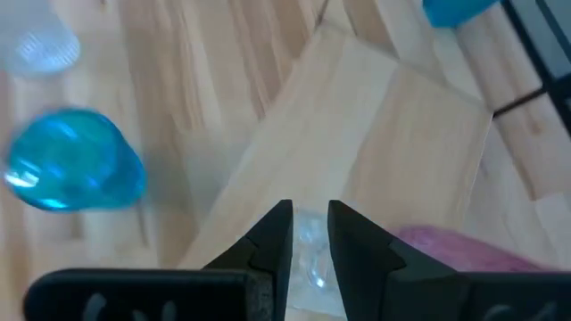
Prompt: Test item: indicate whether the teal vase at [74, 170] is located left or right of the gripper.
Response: Left

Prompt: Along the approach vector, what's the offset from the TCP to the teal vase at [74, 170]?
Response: 6.4cm

